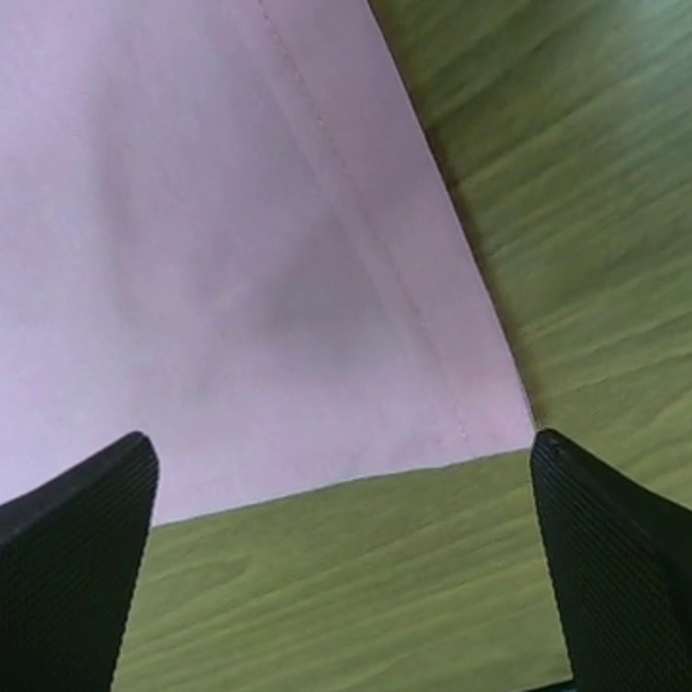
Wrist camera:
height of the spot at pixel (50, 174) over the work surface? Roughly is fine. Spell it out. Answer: Zero centimetres.
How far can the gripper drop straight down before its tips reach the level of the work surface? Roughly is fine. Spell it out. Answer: Four centimetres.
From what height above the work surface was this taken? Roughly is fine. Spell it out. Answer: Fourteen centimetres.
